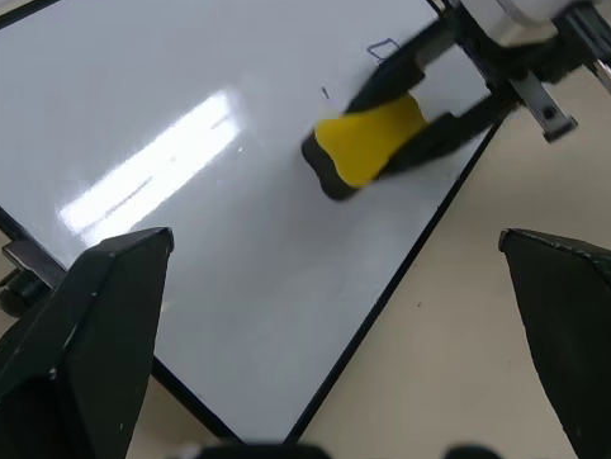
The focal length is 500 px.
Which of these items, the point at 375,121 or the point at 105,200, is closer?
the point at 105,200

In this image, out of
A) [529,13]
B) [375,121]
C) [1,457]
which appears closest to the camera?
[1,457]

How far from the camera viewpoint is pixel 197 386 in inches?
7.52

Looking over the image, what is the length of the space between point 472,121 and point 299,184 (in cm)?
8.3

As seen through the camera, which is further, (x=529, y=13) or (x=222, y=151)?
(x=222, y=151)

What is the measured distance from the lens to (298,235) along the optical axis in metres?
0.228

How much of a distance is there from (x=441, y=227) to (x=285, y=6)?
145 millimetres

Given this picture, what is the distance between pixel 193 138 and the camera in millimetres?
214

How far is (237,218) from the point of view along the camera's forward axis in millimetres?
215

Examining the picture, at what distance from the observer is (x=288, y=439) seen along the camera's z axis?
20.3cm

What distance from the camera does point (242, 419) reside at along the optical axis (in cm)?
19.7

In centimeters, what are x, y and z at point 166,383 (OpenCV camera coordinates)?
(-5.1, 5.7, 18.6)

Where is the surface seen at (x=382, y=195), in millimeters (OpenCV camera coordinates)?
(39, -17, 257)

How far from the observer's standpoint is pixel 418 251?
0.259m

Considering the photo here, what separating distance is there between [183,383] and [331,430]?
0.065m

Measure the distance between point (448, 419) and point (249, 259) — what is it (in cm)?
10.5

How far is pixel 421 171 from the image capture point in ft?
0.900

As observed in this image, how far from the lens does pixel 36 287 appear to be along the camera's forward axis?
0.548ft

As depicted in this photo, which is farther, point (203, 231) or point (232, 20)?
point (232, 20)

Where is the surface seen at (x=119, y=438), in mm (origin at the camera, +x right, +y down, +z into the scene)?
(-28, 31, 76)

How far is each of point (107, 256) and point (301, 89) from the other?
0.625 feet

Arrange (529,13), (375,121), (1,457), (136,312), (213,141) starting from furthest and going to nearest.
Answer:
(375,121) → (213,141) → (529,13) → (136,312) → (1,457)

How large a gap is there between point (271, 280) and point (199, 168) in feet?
0.188
